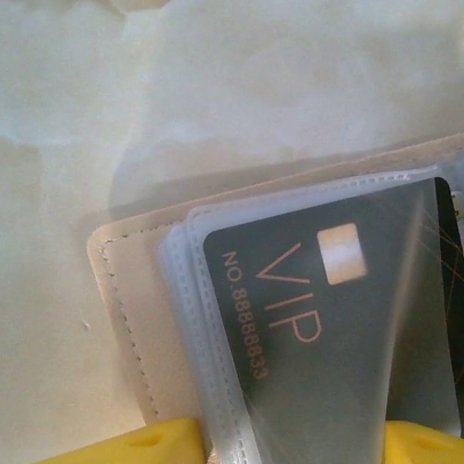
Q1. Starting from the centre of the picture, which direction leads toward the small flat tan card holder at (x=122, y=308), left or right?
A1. left

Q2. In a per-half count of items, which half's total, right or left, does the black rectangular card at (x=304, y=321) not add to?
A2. left

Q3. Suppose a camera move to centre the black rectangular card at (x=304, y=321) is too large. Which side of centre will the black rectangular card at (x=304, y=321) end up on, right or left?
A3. left

